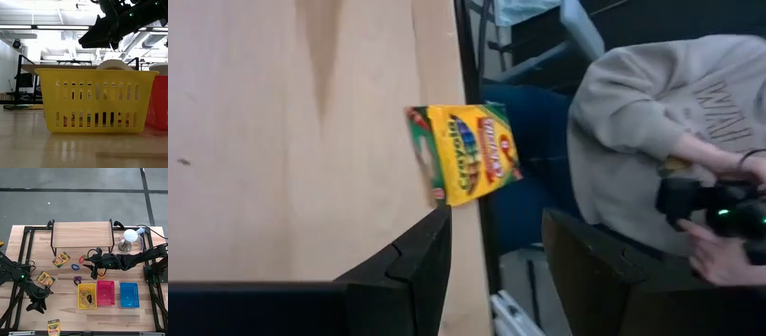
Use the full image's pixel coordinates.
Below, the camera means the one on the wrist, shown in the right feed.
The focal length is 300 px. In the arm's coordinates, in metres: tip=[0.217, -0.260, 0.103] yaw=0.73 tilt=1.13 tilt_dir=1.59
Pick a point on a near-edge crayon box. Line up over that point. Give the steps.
Near-edge crayon box: at (466, 153)
Going straight down, the gripper lands at: (357, 245)
Error right in the image ≈ 0.065 m
Error up in the image ≈ 0.072 m
Image right, in the arm's axes = (cos(yaw), sin(yaw)) = (cos(0.73), sin(0.73)) = (0.745, 0.667)
Image up, in the arm's axes = (-sin(yaw), cos(yaw)) = (-0.667, 0.745)
Move = error right × image right + error up × image up = 0.065 × (0.745, 0.667) + 0.072 × (-0.667, 0.745) = (0.000, 0.097) m
New position = tip + move = (0.217, -0.260) + (0.000, 0.097) = (0.217, -0.163) m
Distance to move = √(0.000² + 0.097²) = 0.097 m
Already lined up (within 0.02 m)? 0.097 ≥ 0.02, so no
